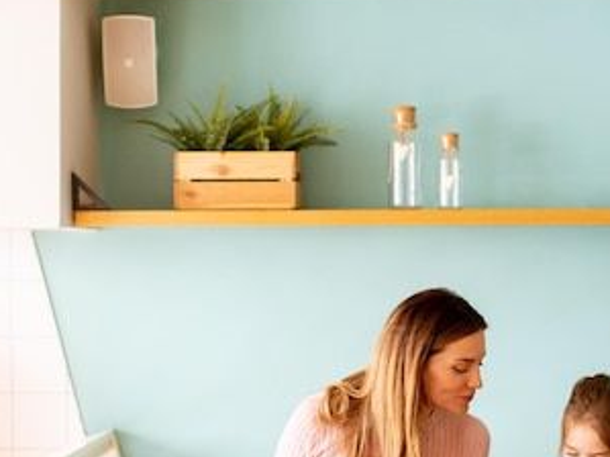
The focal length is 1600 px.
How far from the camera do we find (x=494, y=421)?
4.42 metres

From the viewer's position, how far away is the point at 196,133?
4.28 metres

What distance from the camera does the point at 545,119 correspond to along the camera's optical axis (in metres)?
4.38

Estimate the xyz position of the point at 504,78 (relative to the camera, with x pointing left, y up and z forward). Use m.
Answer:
(-0.55, 0.42, 4.39)

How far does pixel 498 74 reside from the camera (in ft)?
14.4

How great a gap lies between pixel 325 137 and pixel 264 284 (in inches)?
17.5

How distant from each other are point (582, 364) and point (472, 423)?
114 cm

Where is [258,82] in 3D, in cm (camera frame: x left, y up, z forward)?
(13, 40, 446)

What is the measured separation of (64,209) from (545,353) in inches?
53.8

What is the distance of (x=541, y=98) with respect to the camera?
4.39 m

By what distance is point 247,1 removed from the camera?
176 inches

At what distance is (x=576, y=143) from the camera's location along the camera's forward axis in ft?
14.4

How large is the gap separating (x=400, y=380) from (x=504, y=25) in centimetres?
151

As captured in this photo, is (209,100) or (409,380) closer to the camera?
(409,380)

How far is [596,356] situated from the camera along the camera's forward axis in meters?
4.39

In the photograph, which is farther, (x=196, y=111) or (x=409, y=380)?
(x=196, y=111)

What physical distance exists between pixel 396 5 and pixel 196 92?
61 cm

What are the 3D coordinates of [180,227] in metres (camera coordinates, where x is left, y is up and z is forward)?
(0.34, 0.00, 4.44)

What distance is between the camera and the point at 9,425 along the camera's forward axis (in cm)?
457

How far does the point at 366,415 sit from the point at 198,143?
4.17 ft
